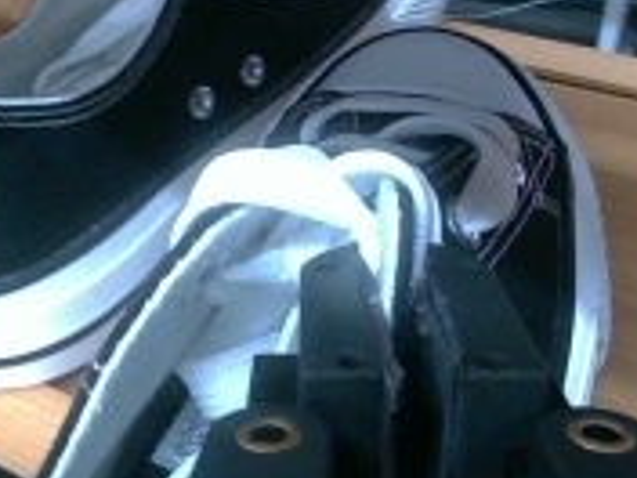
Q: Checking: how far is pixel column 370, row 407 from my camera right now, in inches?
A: 3.0 inches
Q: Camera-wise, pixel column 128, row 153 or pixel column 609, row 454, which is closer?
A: pixel column 609, row 454
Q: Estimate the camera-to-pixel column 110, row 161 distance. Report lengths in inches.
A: 7.2 inches
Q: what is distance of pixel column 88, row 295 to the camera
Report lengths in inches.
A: 7.2 inches
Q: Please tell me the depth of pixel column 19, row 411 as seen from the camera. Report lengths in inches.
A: 7.3 inches
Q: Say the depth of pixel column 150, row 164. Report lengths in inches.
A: 7.6 inches
